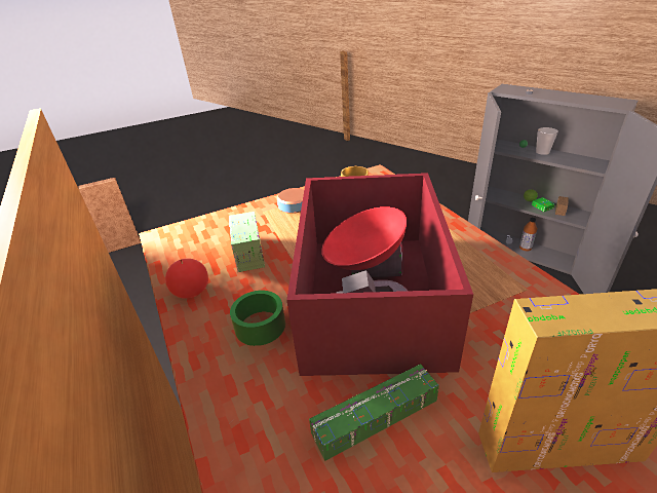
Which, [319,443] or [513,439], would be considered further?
[319,443]

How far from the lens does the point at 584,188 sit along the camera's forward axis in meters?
2.091

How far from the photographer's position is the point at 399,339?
0.625 metres

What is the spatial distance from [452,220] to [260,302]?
1.737 ft

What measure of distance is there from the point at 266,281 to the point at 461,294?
0.447 m

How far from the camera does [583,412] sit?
1.522 ft

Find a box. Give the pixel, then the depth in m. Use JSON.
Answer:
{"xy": [601, 374], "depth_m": 0.424}

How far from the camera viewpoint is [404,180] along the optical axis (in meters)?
0.876

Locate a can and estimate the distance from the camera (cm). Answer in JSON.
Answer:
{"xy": [291, 200], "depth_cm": 109.2}

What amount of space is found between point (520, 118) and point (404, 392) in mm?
1967

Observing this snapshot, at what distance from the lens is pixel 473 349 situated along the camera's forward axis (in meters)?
0.703

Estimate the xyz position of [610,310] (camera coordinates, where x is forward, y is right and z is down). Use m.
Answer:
(0.409, 0.282, 0.064)

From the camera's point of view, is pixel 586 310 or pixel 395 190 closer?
pixel 586 310

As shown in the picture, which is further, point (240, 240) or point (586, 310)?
point (240, 240)

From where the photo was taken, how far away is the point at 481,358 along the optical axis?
68.6 cm

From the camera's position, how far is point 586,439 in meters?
0.498

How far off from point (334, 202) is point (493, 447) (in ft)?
1.838

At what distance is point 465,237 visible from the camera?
0.969 metres

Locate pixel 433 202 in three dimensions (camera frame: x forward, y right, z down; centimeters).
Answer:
(77.5, 19.8, -8.2)
